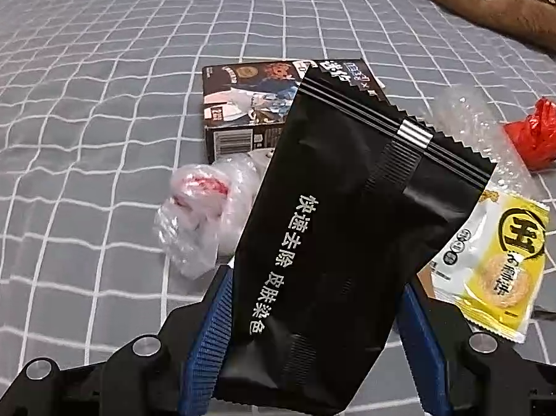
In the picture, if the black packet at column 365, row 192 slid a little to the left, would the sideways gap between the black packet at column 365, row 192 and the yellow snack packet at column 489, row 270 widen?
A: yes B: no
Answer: A
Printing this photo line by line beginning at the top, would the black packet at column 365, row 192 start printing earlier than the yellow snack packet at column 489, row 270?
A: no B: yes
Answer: B
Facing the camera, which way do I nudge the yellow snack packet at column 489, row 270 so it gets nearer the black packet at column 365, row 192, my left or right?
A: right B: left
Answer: A
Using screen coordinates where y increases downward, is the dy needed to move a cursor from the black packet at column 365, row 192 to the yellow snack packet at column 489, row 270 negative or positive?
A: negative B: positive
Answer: B
